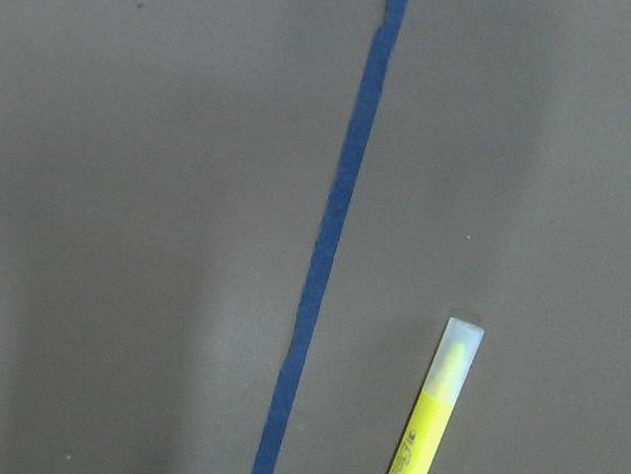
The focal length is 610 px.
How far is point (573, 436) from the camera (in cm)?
28.0
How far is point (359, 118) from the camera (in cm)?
27.2
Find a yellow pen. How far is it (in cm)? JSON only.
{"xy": [462, 338], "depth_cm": 27.7}
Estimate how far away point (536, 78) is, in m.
0.264
